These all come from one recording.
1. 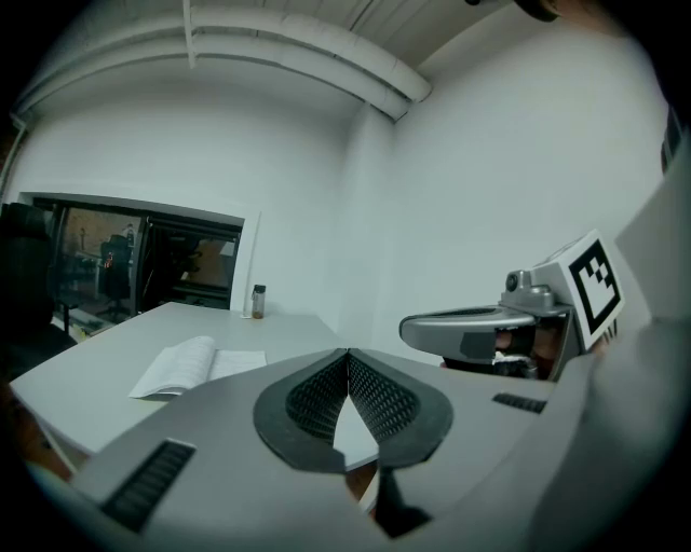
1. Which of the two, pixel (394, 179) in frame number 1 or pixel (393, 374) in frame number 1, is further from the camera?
pixel (394, 179) in frame number 1
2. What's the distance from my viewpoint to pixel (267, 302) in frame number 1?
approximately 1038 mm
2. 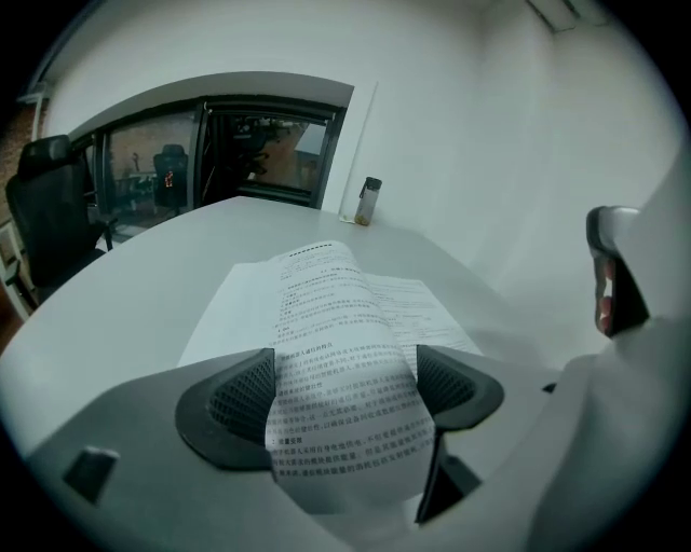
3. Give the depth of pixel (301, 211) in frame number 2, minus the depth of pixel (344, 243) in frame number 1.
-324 mm
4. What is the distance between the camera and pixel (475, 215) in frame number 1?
approximately 522 mm
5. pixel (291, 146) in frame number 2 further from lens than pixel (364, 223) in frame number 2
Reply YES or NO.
YES
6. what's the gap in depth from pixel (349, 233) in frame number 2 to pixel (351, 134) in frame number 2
approximately 77 mm
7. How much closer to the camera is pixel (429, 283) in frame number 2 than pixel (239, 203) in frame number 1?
593 mm
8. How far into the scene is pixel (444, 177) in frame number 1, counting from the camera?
approximately 655 mm
